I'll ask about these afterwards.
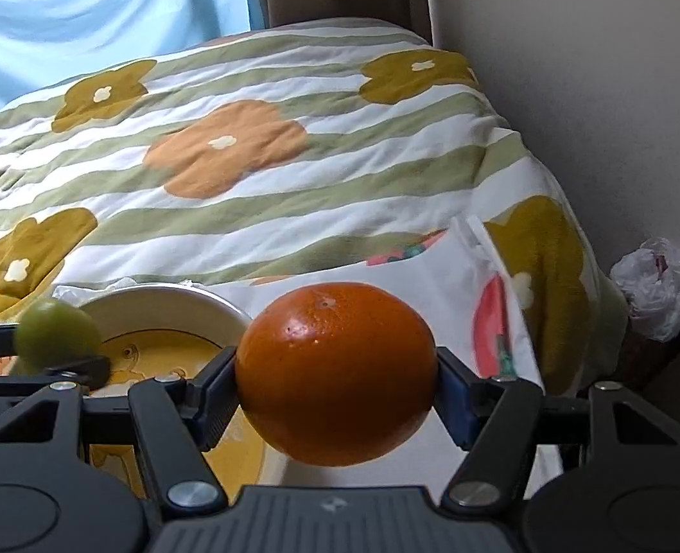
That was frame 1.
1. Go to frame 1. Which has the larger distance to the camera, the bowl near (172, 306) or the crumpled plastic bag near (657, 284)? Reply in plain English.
The crumpled plastic bag is further.
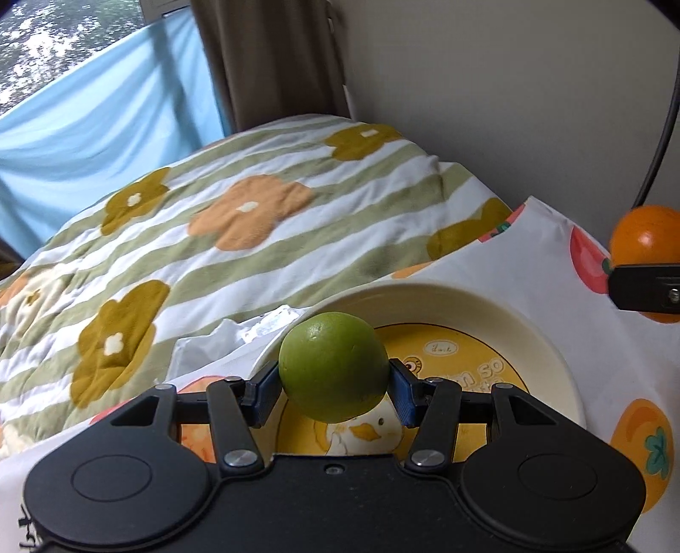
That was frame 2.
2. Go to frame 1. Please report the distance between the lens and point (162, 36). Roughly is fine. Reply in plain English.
Maybe 1306 millimetres.
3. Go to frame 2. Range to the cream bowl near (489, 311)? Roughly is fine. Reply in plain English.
It's 190 millimetres away.
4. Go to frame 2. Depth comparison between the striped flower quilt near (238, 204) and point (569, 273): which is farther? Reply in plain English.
The striped flower quilt near (238, 204) sits farther back.
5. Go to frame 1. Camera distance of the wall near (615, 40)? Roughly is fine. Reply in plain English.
I'd estimate 593 millimetres.
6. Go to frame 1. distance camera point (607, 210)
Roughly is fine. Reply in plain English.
About 760 millimetres.
